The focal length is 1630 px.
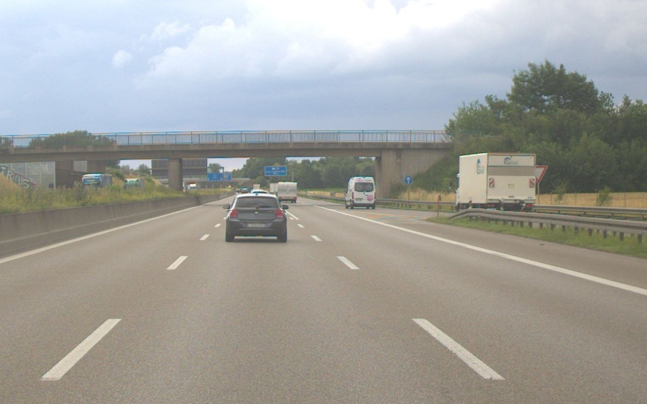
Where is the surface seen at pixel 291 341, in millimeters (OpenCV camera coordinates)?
(-318, 1402, 16420)

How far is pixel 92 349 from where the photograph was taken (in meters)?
15.4

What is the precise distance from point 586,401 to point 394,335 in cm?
546

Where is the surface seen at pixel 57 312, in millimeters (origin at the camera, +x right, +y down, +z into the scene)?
(-3276, 1354, 20041)

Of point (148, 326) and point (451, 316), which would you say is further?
point (451, 316)

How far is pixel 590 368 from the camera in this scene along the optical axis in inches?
561

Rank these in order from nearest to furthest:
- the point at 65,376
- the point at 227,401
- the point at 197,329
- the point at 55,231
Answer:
the point at 227,401 < the point at 65,376 < the point at 197,329 < the point at 55,231

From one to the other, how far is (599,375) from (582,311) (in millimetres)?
7052

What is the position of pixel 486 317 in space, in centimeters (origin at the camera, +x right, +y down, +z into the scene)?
(198, 139, 1993)

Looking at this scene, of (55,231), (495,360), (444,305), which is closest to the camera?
(495,360)

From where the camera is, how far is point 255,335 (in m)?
17.1

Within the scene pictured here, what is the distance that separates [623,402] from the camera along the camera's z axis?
473 inches

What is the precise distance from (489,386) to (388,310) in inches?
306

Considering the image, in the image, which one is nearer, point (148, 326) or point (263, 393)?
point (263, 393)

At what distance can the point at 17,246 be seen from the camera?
123 ft

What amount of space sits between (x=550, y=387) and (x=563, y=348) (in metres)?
3.24

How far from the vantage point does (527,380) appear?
43.6 feet

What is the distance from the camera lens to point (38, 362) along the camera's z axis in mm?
14378

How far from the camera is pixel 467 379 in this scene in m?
13.3

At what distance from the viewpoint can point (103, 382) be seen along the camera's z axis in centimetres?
1294

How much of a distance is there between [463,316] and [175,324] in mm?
3639

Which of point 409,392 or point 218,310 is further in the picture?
point 218,310

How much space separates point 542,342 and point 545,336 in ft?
2.37
